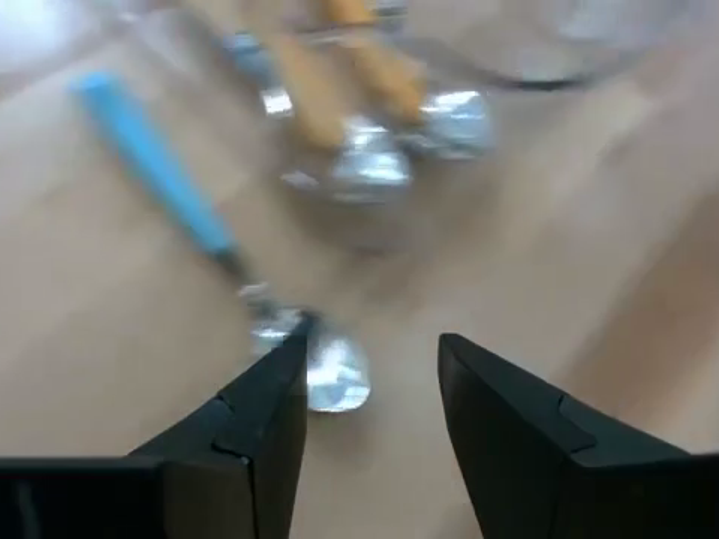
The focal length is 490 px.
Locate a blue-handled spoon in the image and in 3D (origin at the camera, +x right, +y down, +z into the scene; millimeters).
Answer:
(211, 238), at (-54, -11, 175)

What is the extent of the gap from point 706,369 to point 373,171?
0.159m

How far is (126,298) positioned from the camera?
16.3 centimetres

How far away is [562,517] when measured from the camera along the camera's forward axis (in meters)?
0.061

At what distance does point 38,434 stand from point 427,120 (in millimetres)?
187

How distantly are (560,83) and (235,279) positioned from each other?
0.622 feet

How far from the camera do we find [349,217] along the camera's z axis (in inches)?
7.61

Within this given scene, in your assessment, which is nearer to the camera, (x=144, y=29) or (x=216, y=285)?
(x=216, y=285)

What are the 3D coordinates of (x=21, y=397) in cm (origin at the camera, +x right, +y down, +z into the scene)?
(-10.6, 4.0, 14.5)

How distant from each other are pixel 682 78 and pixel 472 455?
0.273 m

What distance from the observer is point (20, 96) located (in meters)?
0.181

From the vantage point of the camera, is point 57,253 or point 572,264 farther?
point 572,264

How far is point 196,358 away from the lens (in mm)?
162

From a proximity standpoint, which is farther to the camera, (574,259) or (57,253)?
(574,259)

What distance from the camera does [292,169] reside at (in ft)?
0.636

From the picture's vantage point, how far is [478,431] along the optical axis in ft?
0.277

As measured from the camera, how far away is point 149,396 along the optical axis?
154 mm

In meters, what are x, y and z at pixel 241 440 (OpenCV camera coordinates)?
(-0.015, 0.022, 0.060)
